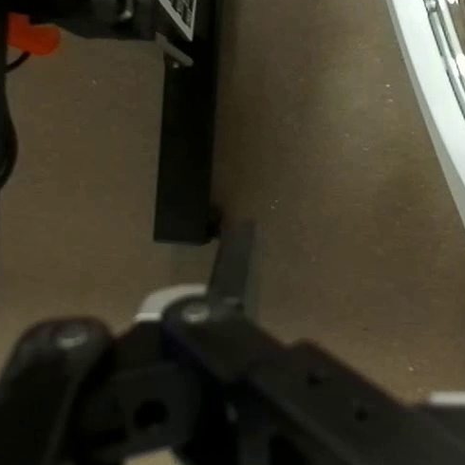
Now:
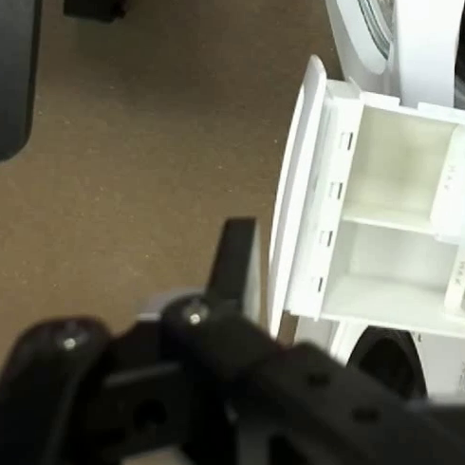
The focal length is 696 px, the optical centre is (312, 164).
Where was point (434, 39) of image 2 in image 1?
out of view
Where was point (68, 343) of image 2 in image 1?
on the gripper
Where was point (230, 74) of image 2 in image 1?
[346, 290]
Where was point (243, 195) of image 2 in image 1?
hidden
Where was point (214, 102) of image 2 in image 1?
[331, 326]
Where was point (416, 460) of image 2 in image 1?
on the gripper
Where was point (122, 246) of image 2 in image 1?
out of view
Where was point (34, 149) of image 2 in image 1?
hidden
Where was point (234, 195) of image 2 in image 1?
hidden
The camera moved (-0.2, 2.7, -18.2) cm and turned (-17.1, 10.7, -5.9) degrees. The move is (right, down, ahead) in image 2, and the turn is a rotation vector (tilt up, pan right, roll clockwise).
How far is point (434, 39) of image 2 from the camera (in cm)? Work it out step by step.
Same point in image 1: out of view, so can't triangulate
Estimated depth ≈ 40.2 cm
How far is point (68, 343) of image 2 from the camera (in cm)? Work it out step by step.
Same point in image 1: it moves with the camera, so can't triangulate
Estimated depth ≈ 10.4 cm
